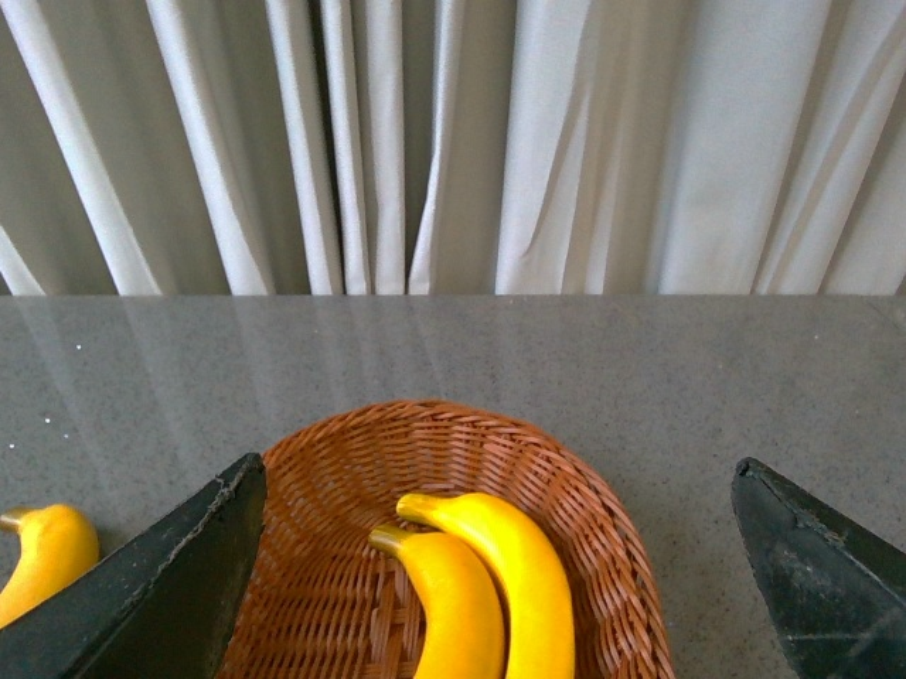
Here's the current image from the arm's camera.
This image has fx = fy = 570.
From the hand's current position, the yellow banana near (507, 541) is to the right.
From the hand's current position, the wicker basket near (331, 608) is to the left.
In this camera frame, the fingers aim at the yellow banana near (507, 541) once they move down.
In the tool frame, the up-or-down offset from the tool line to the wicker basket near (331, 608) is 224 millimeters down.
The forward offset of the yellow banana near (507, 541) from the gripper's fingertips along the gripper's pointing direction is 144 millimeters.
The along-axis distance from the fingertips to the wicker basket near (331, 608) works out to 128 millimeters.
